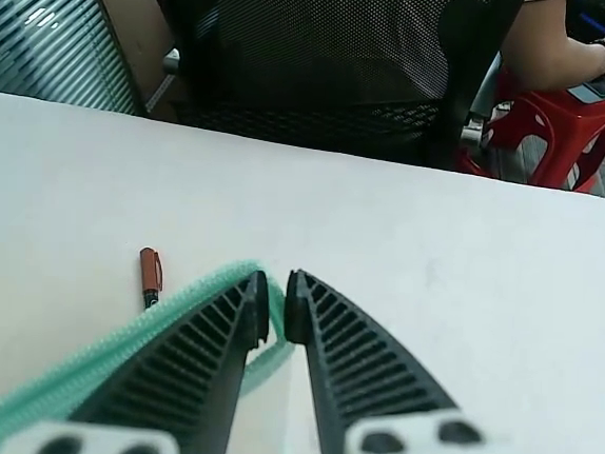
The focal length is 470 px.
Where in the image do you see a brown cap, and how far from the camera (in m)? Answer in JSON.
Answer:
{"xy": [150, 273], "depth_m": 0.370}

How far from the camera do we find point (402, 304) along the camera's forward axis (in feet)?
1.220

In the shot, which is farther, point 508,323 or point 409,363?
point 508,323

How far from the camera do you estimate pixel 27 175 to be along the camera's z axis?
45.7 cm

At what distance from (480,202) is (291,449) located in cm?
26.7

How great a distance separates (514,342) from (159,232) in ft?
0.983

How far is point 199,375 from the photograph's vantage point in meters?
0.100

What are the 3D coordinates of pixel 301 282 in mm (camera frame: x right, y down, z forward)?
(0, 16, 136)

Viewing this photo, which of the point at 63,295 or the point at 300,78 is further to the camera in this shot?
the point at 300,78

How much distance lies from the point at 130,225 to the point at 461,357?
0.292 metres

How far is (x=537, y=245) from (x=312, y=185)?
20.2cm

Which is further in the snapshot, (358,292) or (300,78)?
(300,78)

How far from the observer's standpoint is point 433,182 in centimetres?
44.7

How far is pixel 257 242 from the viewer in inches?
16.03

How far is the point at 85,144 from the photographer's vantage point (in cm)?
48.0

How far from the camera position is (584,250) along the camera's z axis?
0.402 meters

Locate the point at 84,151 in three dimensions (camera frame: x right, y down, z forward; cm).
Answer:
(-21.6, -7.5, 47.5)

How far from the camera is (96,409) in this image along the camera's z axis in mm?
87
